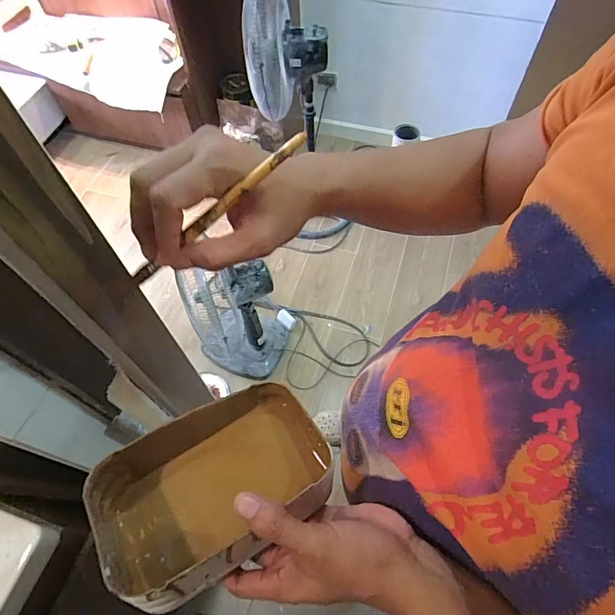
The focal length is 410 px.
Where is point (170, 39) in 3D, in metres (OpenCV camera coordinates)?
(-0.689, -1.346, 2.089)

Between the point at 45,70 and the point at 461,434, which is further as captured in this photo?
the point at 45,70

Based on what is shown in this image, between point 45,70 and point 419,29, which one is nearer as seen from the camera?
point 419,29

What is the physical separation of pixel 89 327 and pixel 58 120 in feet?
7.84

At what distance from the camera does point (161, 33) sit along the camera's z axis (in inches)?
82.30

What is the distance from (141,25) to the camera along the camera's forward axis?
2094 mm

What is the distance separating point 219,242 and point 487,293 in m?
0.19

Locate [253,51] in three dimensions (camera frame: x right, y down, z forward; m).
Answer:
(-0.176, -0.833, 1.347)

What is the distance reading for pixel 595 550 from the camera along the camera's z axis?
0.645 ft

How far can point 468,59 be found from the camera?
1889 mm

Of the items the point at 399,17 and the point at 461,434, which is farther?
the point at 399,17

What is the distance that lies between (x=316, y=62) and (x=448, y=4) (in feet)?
2.56

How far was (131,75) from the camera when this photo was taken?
2.04 metres

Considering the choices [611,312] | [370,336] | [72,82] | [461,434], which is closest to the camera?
[611,312]

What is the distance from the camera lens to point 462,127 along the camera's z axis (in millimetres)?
2170

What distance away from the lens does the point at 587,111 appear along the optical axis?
257mm

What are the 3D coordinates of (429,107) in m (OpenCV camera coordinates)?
(0.623, -1.021, 2.102)

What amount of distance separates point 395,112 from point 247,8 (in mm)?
1023

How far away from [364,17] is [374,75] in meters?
0.27

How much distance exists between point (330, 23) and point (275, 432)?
78.91 inches

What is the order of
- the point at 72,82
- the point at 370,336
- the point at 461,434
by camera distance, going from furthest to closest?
the point at 72,82, the point at 370,336, the point at 461,434

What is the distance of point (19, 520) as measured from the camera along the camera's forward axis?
0.59 m

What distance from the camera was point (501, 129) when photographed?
38.8 centimetres
